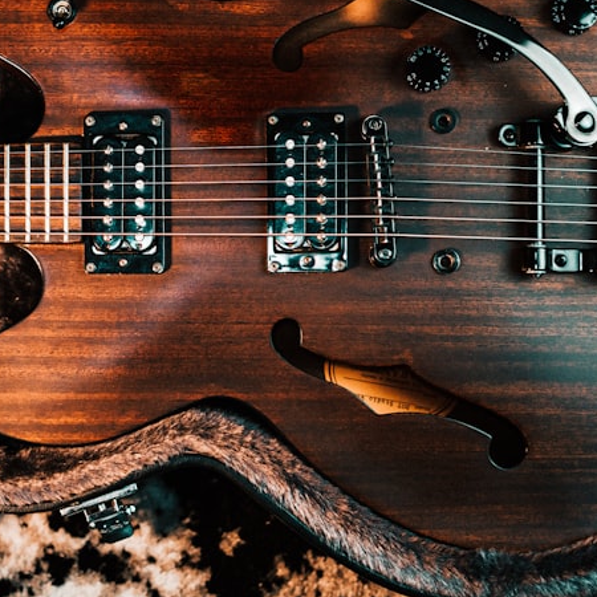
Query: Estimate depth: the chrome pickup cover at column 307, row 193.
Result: Approximately 55.9 centimeters.
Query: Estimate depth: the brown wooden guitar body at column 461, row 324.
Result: Approximately 55.9 centimeters.
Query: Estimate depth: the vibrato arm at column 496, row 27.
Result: Approximately 52.3 centimeters.
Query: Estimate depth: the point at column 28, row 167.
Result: Approximately 56.3 centimeters.
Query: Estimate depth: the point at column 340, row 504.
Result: Approximately 56.1 centimeters.
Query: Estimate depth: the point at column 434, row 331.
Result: Approximately 55.9 centimeters.
